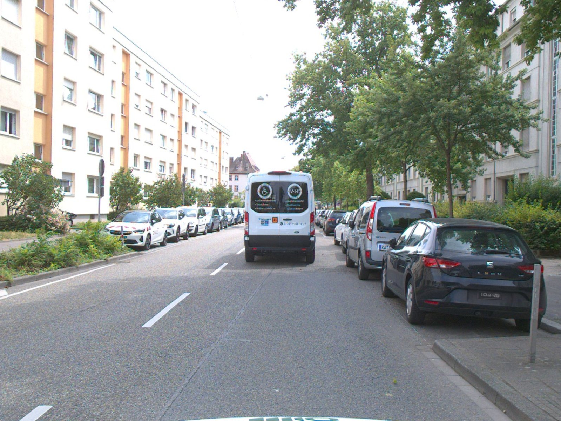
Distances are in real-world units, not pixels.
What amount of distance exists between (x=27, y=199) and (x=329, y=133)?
30873mm

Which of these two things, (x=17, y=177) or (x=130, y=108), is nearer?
(x=17, y=177)

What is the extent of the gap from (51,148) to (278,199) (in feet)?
73.6

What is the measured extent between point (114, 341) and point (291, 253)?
9.93 metres

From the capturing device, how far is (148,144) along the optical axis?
57.8 m

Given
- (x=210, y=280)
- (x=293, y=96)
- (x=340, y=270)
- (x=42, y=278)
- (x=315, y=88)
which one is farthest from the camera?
(x=293, y=96)

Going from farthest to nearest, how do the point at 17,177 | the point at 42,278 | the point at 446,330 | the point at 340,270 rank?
the point at 17,177 > the point at 340,270 > the point at 42,278 > the point at 446,330

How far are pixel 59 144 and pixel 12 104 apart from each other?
5186 millimetres

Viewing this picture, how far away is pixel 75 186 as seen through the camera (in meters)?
35.9

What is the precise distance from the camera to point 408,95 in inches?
913

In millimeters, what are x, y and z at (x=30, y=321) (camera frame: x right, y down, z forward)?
(-3367, 1420, 7528)

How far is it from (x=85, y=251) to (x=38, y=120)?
17393mm

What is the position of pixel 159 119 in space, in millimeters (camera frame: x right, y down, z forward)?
(-13111, -9340, 60730)

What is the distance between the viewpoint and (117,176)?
45.0 m

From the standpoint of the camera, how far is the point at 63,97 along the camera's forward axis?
1341 inches

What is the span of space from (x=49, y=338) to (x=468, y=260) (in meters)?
5.19

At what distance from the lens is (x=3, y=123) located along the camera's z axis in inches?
1132

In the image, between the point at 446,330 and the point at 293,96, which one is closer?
the point at 446,330

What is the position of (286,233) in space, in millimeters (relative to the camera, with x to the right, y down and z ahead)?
(155, 586, 14930)

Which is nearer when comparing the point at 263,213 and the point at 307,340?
the point at 307,340

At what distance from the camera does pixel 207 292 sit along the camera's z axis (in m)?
10.1

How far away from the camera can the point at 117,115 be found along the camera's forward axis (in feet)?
161

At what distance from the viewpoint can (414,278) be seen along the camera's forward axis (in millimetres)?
8016
